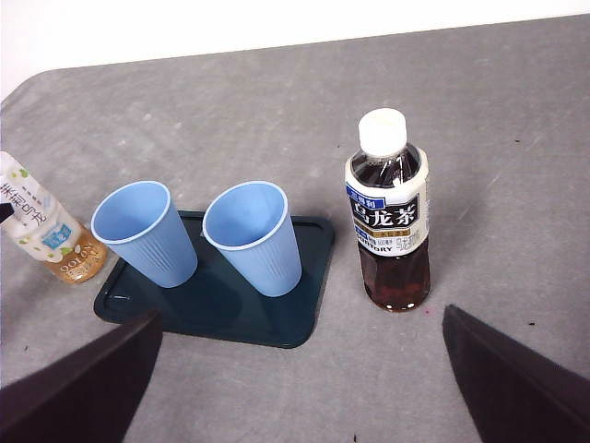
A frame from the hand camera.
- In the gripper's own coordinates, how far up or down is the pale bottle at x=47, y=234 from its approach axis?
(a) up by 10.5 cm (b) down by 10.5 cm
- b
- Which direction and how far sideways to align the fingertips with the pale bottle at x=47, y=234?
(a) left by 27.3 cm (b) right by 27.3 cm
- a
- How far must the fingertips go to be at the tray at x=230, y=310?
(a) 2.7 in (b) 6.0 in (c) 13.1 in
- c
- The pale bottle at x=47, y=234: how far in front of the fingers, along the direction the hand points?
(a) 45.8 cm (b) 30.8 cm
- b
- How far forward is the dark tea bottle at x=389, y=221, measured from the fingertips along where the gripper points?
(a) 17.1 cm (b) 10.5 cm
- a
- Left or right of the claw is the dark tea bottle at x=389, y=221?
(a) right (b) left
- a
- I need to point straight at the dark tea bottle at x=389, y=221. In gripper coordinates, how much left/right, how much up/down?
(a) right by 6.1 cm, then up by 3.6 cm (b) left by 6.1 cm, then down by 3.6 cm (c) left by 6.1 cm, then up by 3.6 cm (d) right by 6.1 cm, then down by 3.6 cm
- d
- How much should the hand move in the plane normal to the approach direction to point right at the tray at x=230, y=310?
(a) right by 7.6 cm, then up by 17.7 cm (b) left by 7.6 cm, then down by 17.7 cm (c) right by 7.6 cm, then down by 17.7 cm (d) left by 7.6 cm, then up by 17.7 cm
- b
